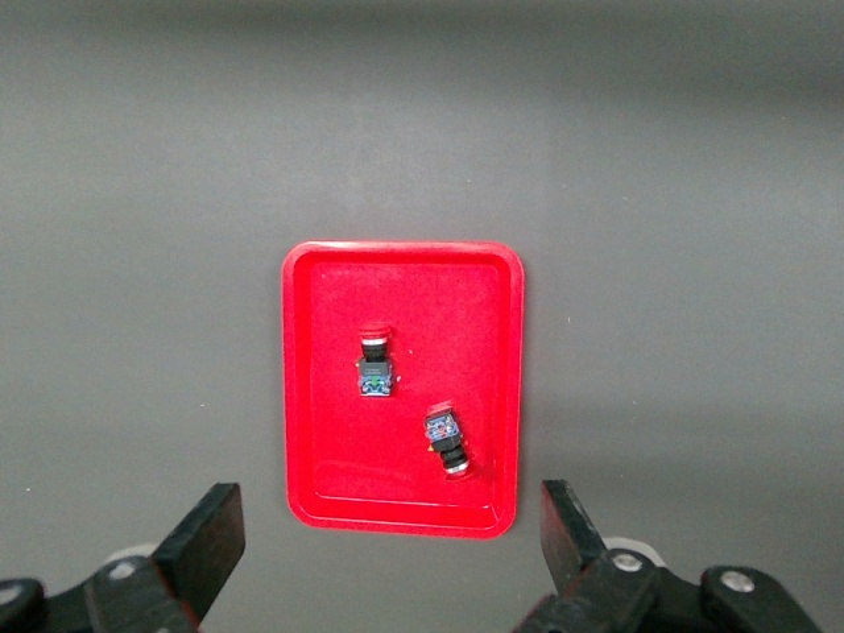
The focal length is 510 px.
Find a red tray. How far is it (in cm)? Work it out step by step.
Location: (364, 471)
Edges: (402, 243), (402, 532)
Apparent size = 532 - 243 = 289 px
Real size: about 33.3 cm
Distance = focal length * real size / apparent size = 510 * 33.3 / 289 = 58.8 cm
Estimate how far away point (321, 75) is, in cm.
56.4
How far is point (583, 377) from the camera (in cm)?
57.2
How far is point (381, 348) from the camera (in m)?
0.567
